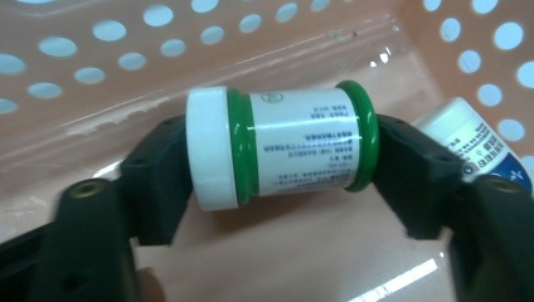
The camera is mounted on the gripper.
- Check the length of the white cap at column 207, row 115. In cm, please. Roughly is fine.
= 4
- Find the true width of the white cap at column 207, row 115. In cm, please. Roughly is fine.
= 1
- Please report the distance between the lens and the green jar at column 278, row 141. In cm, please. Roughly is fine.
= 7
- The green jar at column 278, row 141 from the small white bottle at column 452, row 123, distance? In cm, please. Roughly is fine.
= 6
